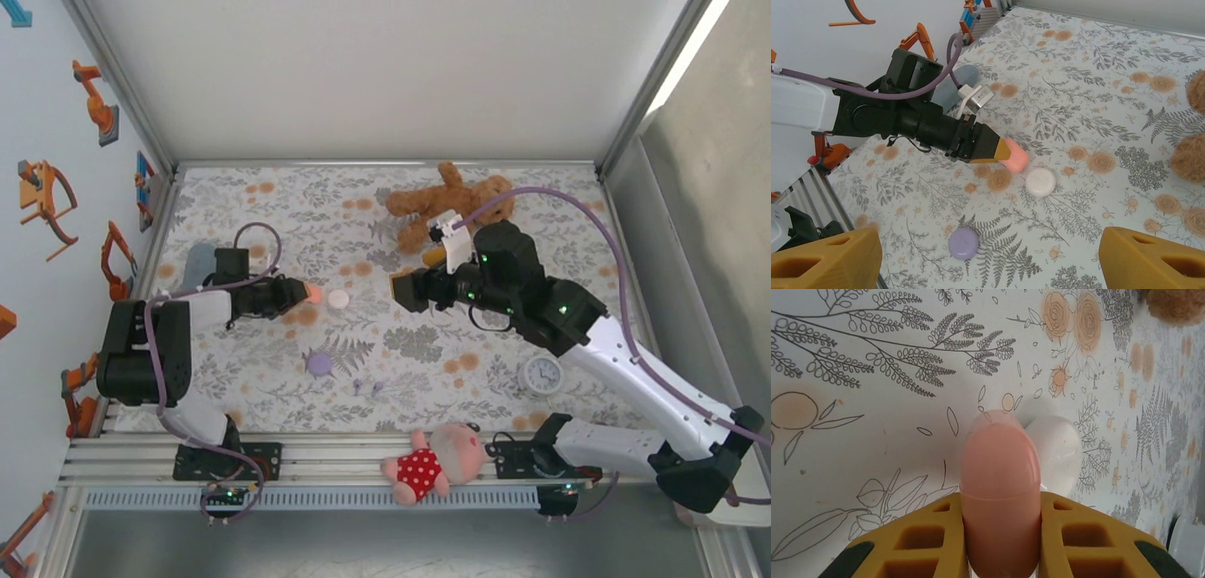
- How far should the end effector advance along its axis to be level with the white case seen at x=1059, y=448?
- 2.0 in
- Which way must you shift to be aligned with the white case seen at x=1059, y=448: left or right?
- right
- Check the wrist cam and decide if the hand goes up or down to aim at the coral charging case seen at x=1001, y=489.
- up
